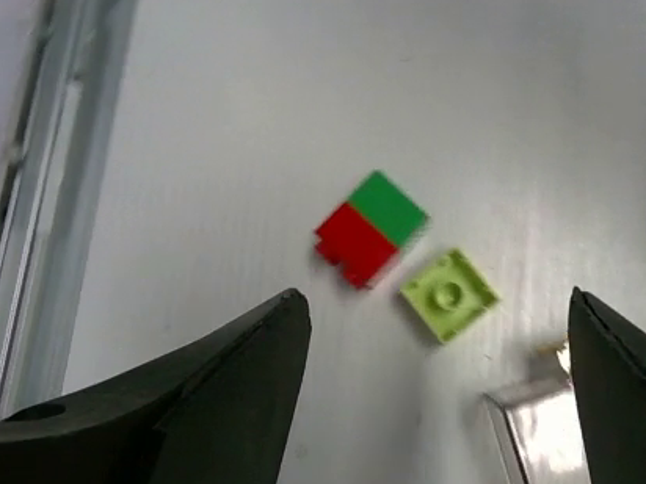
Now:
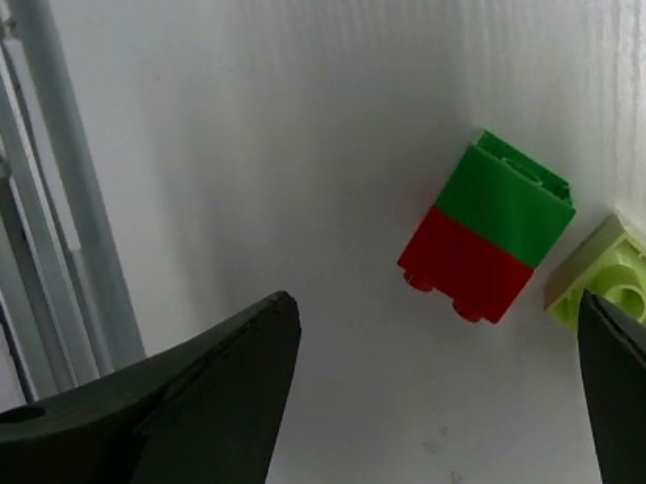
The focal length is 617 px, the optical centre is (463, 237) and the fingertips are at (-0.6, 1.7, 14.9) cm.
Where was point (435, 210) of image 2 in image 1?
[346, 204]
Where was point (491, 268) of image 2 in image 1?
[374, 242]
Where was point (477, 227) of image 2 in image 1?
[371, 219]
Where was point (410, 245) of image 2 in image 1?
[326, 222]
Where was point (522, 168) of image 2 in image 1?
[401, 191]
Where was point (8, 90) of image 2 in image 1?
[54, 111]
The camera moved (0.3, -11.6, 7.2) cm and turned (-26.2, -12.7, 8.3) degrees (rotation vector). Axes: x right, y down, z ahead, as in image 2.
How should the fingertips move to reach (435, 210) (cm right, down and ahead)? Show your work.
In image 1: (346, 204)
Lens distortion: small
With the camera's turn undone = (346, 204) rotated by (26.2, 12.7, -8.3) degrees = (453, -95)
Parallax in y = -95 − 210 = -305 px
Pixels from centre = -95 − 237 = -332 px
Depth = (focal length × move down − pixels from centre × move ahead) / parallax = (617 × (-11.6) − (-332) × 7.2) / (-305) = (-7157.2 − (-2390.4)) / (-305) = -4766.8 / (-305) = 15.6 cm
Right of the camera = (x − centre x) × depth / focal length = (435 − 463) × 15.6 / 617 = -0.7 cm
Down from the camera = (y − centre y) × depth / focal length = (210 − 237) × 15.6 / 617 = -0.7 cm
Offset = (right, down, depth) − fingertips = (-0.7, -0.7, 15.6) − (-0.6, 1.7, 14.9) = (-0.1, -2.4, 0.7) cm
If I closed now, would that point be between the fingertips? no
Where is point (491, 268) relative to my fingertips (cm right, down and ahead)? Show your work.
In image 1: (374, 242)
Lens distortion: small
With the camera's turn undone = (374, 242) rotated by (26.2, 12.7, -8.3) degrees = (491, -55)
Parallax in y = -55 − 268 = -323 px
Pixels from centre = -55 − 237 = -292 px
Depth = (focal length × move down − pixels from centre × move ahead) / parallax = (617 × (-11.6) − (-292) × 7.2) / (-323) = (-7157.2 − (-2102.4)) / (-323) = -5054.8 / (-323) = 15.6 cm
Right of the camera = (x − centre x) × depth / focal length = (491 − 463) × 15.6 / 617 = 0.7 cm
Down from the camera = (y − centre y) × depth / focal length = (268 − 237) × 15.6 / 617 = 0.8 cm
Offset = (right, down, depth) − fingertips = (0.7, 0.8, 15.6) − (-0.6, 1.7, 14.9) = (1.3, -0.9, 0.7) cm
If I closed now, would that point be between the fingertips? maybe
